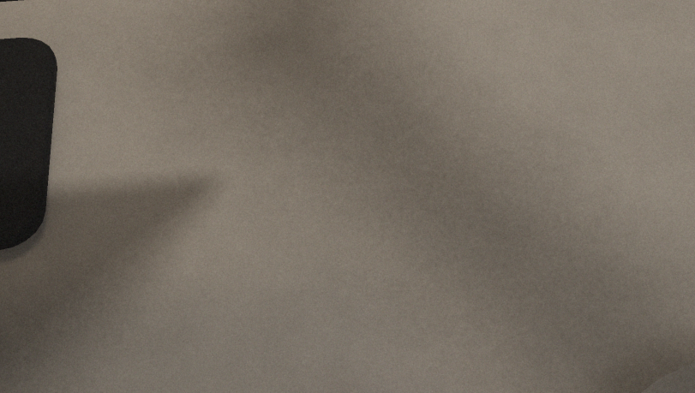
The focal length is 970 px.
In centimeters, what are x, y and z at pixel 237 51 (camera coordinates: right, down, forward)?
(-7.6, -10.1, 67.4)

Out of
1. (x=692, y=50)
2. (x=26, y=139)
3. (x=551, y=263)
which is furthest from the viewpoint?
(x=692, y=50)

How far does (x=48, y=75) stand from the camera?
2.125 ft

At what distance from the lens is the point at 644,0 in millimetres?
705

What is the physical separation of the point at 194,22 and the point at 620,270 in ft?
1.11

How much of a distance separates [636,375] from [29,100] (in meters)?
0.41

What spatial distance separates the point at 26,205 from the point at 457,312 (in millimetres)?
266

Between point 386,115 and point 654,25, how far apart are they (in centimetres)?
21.0

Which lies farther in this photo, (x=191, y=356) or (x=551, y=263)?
(x=551, y=263)

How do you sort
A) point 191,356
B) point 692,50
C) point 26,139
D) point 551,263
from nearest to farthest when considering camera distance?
1. point 191,356
2. point 551,263
3. point 26,139
4. point 692,50

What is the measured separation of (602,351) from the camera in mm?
544

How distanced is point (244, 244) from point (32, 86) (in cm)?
18.8

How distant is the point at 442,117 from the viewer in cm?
64.1

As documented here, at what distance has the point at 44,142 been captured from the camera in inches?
24.21

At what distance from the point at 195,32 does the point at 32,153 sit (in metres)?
0.15

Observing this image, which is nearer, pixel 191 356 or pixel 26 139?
pixel 191 356

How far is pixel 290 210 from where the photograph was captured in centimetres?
59.8

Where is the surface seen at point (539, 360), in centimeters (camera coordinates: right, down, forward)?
(10.7, 9.1, 54.0)

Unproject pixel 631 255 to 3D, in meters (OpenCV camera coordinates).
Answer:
(0.169, 0.035, 0.580)

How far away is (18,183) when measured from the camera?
597 mm

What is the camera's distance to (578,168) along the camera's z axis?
0.62m

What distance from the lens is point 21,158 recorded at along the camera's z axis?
60.8 cm
